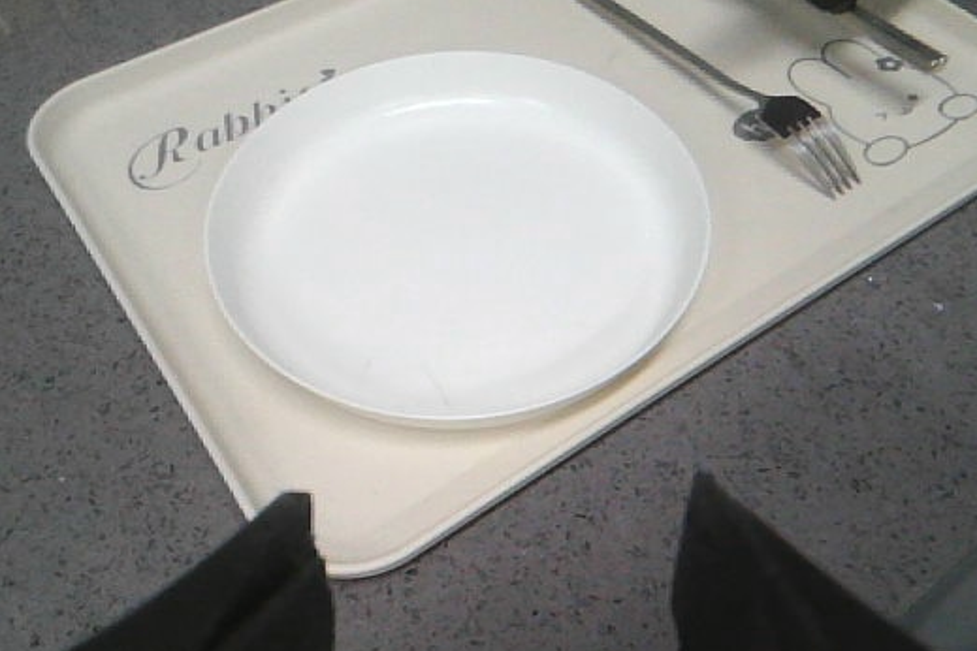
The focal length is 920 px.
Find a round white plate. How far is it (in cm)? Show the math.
Pixel: (456, 228)
Edges: (206, 238), (708, 238)
Size in the image = 708 - 206 = 502 px
True size: about 18.1 cm
Depth = focal length * true size / size in the image = 920 * 18.1 / 502 = 33.2 cm
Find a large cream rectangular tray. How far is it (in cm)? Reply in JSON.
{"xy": [113, 143], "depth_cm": 39.0}
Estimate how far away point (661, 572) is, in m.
0.277
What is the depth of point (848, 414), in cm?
30.9
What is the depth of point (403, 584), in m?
0.277
